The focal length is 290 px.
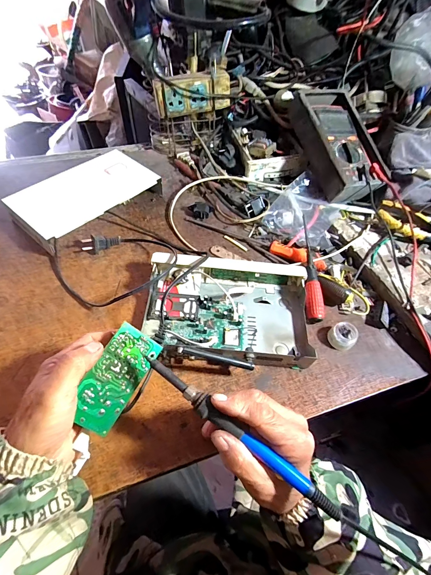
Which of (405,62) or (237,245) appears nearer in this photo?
(237,245)

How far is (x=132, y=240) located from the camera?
1.583ft

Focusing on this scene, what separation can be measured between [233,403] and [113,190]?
0.412 metres

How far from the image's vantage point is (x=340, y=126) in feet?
1.828

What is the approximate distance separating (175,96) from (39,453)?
56.8 cm

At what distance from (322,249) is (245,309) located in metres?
0.178

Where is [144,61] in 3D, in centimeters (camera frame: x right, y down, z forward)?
(-12.9, -41.1, 55.6)

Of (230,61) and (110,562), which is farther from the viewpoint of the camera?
(230,61)

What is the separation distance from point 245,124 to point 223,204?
22.3 centimetres

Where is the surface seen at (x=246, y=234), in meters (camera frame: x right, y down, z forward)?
(0.053, -0.090, 0.508)

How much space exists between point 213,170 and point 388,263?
1.181 ft

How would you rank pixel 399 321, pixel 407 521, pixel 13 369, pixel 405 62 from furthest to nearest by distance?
pixel 407 521 > pixel 405 62 > pixel 399 321 > pixel 13 369

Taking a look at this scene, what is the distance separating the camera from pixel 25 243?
0.460m

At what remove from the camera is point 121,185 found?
1.674ft

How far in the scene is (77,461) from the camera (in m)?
0.265

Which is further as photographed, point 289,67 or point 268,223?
point 289,67

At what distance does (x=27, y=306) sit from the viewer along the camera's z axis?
1.289ft

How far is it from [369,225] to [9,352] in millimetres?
563

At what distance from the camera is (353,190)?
50.1cm

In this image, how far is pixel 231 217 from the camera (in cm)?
52.4

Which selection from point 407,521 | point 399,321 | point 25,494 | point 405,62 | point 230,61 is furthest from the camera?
point 407,521

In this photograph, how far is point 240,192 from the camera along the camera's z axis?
56.4 cm

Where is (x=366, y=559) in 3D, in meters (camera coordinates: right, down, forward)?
(0.139, 0.252, 0.255)
